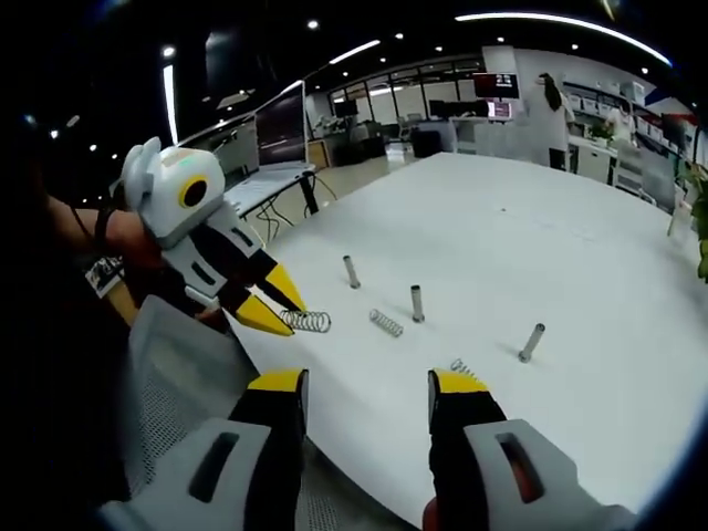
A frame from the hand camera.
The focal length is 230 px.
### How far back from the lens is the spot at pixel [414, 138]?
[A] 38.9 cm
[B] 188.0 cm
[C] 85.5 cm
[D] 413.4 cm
D

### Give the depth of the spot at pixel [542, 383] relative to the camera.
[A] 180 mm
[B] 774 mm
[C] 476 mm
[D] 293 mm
A

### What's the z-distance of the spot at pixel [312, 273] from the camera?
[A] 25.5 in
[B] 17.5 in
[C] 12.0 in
B

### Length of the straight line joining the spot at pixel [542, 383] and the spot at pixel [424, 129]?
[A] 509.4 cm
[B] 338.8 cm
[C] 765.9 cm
A

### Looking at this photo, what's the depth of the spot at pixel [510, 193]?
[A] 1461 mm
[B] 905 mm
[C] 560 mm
C

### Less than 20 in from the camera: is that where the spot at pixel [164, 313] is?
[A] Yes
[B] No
A

